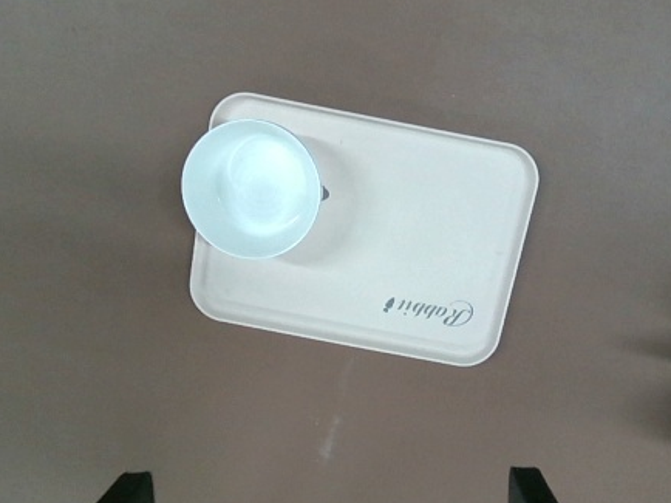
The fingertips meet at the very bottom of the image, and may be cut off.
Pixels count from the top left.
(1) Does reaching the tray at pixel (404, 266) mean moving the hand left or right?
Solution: right
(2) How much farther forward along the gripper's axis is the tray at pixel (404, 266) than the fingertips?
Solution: about 41.7 centimetres
